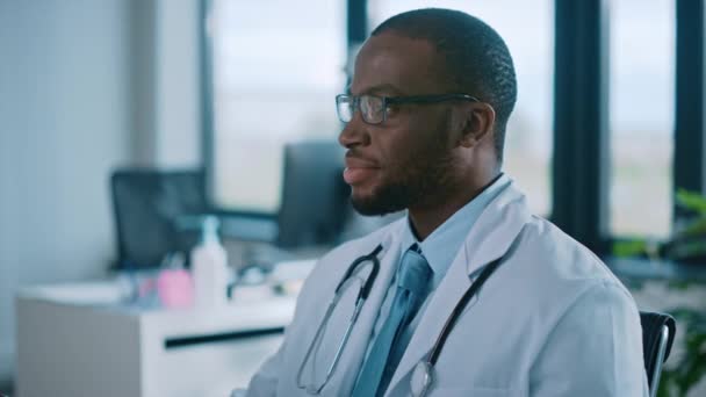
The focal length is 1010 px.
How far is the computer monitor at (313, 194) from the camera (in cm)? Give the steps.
Opposite edges: (313, 141), (313, 245)
Actual size ≈ 31.1 cm
Size in the image = 245 - 141 = 104 px
Distance from the camera = focal length × actual size / size in the image = 1010 × 31.1 / 104 = 302.0 cm
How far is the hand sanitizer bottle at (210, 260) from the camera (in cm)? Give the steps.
Opposite edges: (205, 215), (213, 306)
Actual size ≈ 23.2 cm
Size in the image = √((213 - 205)² + (306 - 215)²) = 91 px
Distance from the camera = focal length × actual size / size in the image = 1010 × 23.2 / 91 = 257.5 cm
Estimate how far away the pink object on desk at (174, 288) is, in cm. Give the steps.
Opposite edges: (174, 269), (174, 308)
Actual size ≈ 10.1 cm
Size in the image = 308 - 269 = 39 px
Distance from the camera = focal length × actual size / size in the image = 1010 × 10.1 / 39 = 261.6 cm
